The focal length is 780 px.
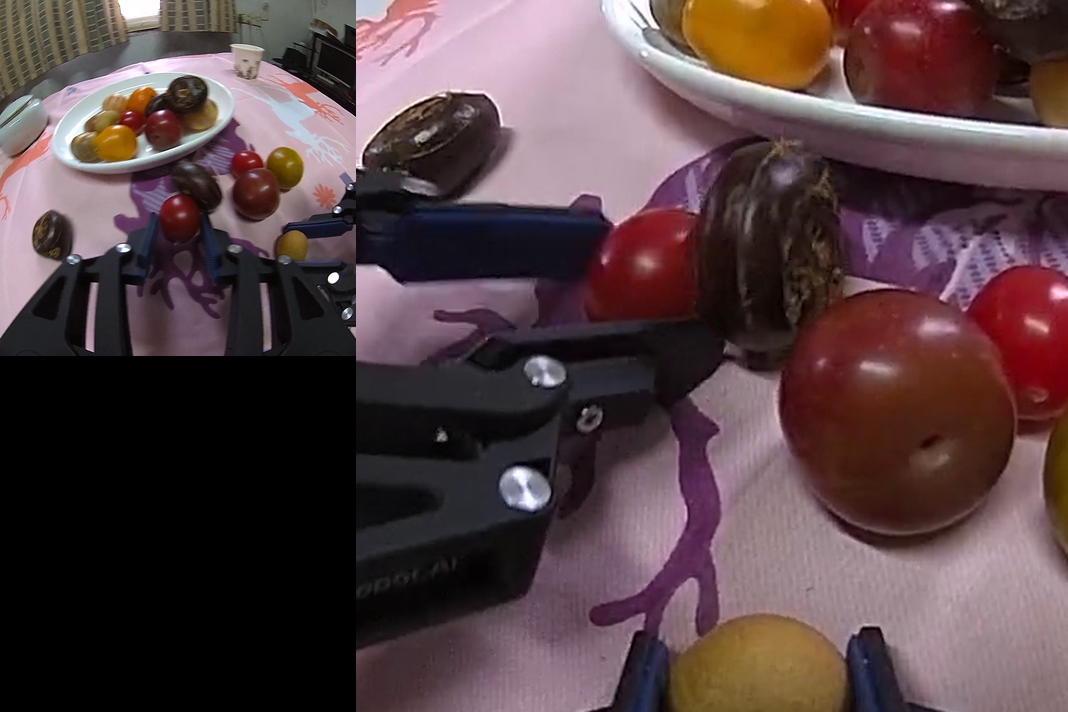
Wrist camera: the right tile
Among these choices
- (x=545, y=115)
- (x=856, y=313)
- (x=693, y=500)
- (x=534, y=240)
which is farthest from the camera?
(x=545, y=115)

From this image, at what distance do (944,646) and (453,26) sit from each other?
331 millimetres

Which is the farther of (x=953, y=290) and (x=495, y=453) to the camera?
(x=953, y=290)

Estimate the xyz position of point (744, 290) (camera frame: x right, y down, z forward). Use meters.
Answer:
(0.006, -0.012, 0.141)

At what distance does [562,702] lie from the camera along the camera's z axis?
122mm

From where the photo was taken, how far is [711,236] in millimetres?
144

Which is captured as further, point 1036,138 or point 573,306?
point 573,306

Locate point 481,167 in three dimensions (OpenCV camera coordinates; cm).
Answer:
(-7.3, -6.1, 23.5)

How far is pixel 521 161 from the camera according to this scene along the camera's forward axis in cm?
23.2

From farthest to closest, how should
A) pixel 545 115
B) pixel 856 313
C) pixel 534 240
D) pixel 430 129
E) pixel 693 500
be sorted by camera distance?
pixel 545 115, pixel 430 129, pixel 534 240, pixel 693 500, pixel 856 313

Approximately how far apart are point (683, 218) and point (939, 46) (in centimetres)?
7.6

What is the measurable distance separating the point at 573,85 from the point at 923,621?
0.213 metres

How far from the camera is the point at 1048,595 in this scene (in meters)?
0.120

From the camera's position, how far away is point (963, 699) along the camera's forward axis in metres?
0.111

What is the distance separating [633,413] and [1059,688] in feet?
0.294

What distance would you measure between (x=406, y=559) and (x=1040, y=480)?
109 mm

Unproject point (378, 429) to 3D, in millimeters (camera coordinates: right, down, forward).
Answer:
(-46, 9, 100)

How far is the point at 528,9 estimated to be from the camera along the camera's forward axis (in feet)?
1.046

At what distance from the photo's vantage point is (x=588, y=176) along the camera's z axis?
219 millimetres

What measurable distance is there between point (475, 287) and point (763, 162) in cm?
8.8

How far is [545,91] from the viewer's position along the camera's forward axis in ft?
0.851

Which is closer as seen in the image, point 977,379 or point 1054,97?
point 977,379

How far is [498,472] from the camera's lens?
3.93 inches
